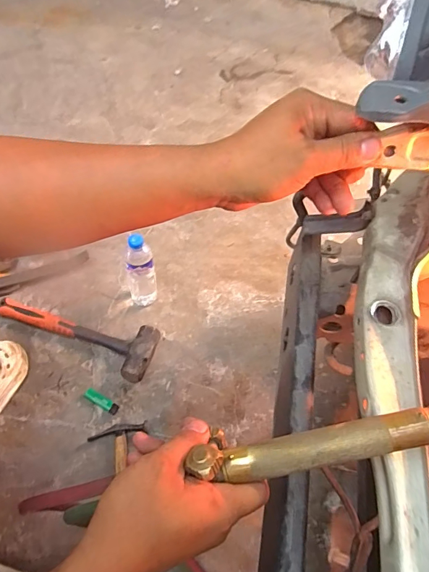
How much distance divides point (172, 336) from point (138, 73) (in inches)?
40.46

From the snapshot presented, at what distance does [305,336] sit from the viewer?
0.487 metres

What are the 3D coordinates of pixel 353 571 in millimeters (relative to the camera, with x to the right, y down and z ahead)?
(168, 345, 449)

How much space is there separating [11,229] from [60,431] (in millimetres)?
586

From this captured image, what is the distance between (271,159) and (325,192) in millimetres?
80

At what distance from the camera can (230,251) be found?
1090 millimetres

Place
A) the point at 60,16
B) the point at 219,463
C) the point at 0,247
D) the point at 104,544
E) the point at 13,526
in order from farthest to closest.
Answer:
the point at 60,16 > the point at 13,526 > the point at 0,247 > the point at 219,463 > the point at 104,544

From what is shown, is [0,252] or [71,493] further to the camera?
[0,252]

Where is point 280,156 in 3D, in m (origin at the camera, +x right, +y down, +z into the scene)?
(0.050, -0.097, 0.328)

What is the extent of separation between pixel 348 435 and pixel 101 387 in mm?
666

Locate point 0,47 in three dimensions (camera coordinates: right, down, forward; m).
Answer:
(-0.731, -0.795, 1.434)

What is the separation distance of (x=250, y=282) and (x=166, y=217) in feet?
2.230

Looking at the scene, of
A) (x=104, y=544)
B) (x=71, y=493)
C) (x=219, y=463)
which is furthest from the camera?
(x=71, y=493)

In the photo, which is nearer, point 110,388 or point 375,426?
point 375,426

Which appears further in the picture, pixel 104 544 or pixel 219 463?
pixel 219 463

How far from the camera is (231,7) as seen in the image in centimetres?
171.3

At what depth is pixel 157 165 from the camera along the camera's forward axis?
34.0 cm

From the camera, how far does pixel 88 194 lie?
1.117 ft

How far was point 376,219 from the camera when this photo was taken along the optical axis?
1.608 ft

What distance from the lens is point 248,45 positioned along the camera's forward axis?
1.595m

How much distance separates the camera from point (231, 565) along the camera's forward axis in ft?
2.209

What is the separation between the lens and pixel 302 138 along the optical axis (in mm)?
329

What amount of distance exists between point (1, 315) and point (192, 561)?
66.8 cm
